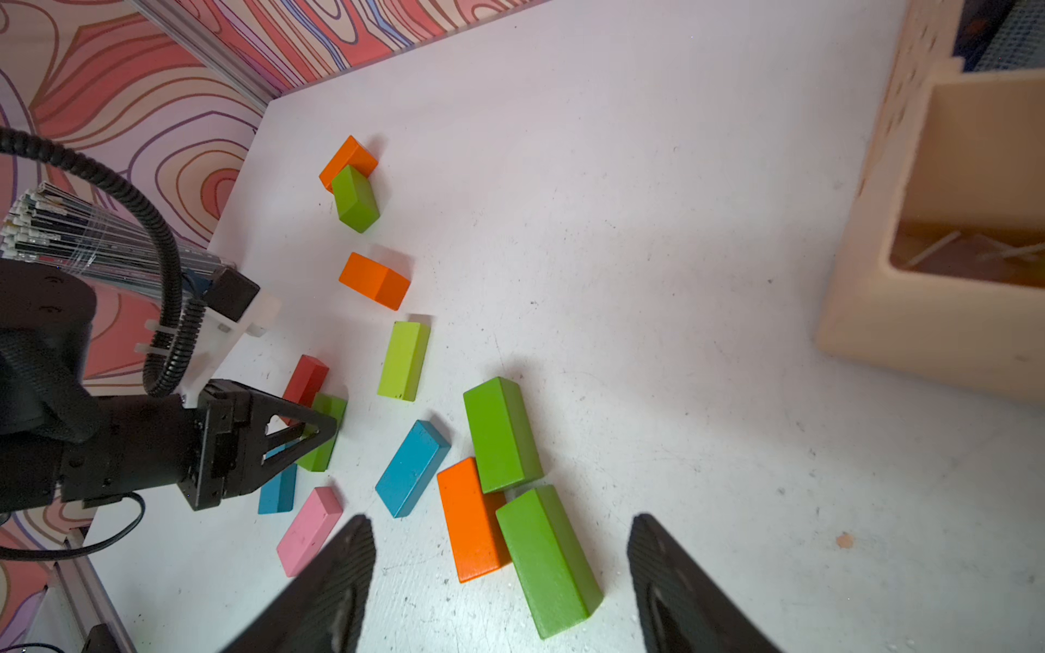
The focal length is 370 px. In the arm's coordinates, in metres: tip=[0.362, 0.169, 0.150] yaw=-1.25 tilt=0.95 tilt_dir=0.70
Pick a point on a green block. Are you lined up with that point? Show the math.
Green block: pixel (557, 579)
Going straight down, the gripper lands at: (615, 510)
Gap right in the image ≈ -0.028 m
Gap up in the image ≈ -0.030 m
Image right, in the arm's axes = (cos(yaw), sin(yaw)) = (cos(-1.25), sin(-1.25)) = (0.315, -0.949)
Image up, in the arm's axes = (-sin(yaw), cos(yaw)) = (0.949, 0.315)
Move = gap right * image right + gap up * image up = -0.028 * (0.315, -0.949) + (-0.030) * (0.949, 0.315) = (-0.037, 0.017) m
New position = tip + move = (0.362, 0.169) + (-0.037, 0.017) = (0.325, 0.186) m
Length of the move = sqrt((-0.037)^2 + 0.017^2) = 0.041 m
Lined up (within 0.02 m)? 0.041 >= 0.02, so no
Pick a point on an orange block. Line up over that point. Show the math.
Orange block: pixel (469, 509)
Going straight down, the gripper lands at: (615, 510)
Gap right in the image ≈ -0.080 m
Gap up in the image ≈ -0.001 m
Image right, in the arm's axes = (cos(yaw), sin(yaw)) = (cos(-1.25), sin(-1.25)) = (0.315, -0.949)
Image up, in the arm's axes = (-sin(yaw), cos(yaw)) = (0.949, 0.315)
Move = gap right * image right + gap up * image up = -0.080 * (0.315, -0.949) + (-0.001) * (0.949, 0.315) = (-0.026, 0.076) m
New position = tip + move = (0.362, 0.169) + (-0.026, 0.076) = (0.336, 0.245) m
Length of the move = sqrt((-0.026)^2 + 0.076^2) = 0.080 m
Lined up before the move (within 0.02 m)? 0.080 >= 0.02, so no
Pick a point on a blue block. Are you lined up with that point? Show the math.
Blue block: pixel (419, 456)
Going straight down, the gripper lands at: (615, 510)
Gap right in the image ≈ -0.136 m
Gap up in the image ≈ 0.029 m
Image right, in the arm's axes = (cos(yaw), sin(yaw)) = (cos(-1.25), sin(-1.25)) = (0.315, -0.949)
Image up, in the arm's axes = (-sin(yaw), cos(yaw)) = (0.949, 0.315)
Move = gap right * image right + gap up * image up = -0.136 * (0.315, -0.949) + 0.029 * (0.949, 0.315) = (-0.015, 0.138) m
New position = tip + move = (0.362, 0.169) + (-0.015, 0.138) = (0.347, 0.307) m
Length of the move = sqrt((-0.015)^2 + 0.138^2) = 0.139 m
Lined up (within 0.02 m)? 0.139 >= 0.02, so no
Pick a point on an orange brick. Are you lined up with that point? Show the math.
Orange brick: pixel (354, 155)
Going straight down, the gripper lands at: (615, 510)
Gap right in the image ≈ -0.243 m
Gap up in the image ≈ 0.326 m
Image right, in the arm's axes = (cos(yaw), sin(yaw)) = (cos(-1.25), sin(-1.25)) = (0.315, -0.949)
Image up, in the arm's axes = (-sin(yaw), cos(yaw)) = (0.949, 0.315)
Move = gap right * image right + gap up * image up = -0.243 * (0.315, -0.949) + 0.326 * (0.949, 0.315) = (0.233, 0.333) m
New position = tip + move = (0.362, 0.169) + (0.233, 0.333) = (0.595, 0.502) m
Length of the move = sqrt(0.233^2 + 0.333^2) = 0.406 m
Lined up (within 0.02 m)? 0.406 >= 0.02, so no
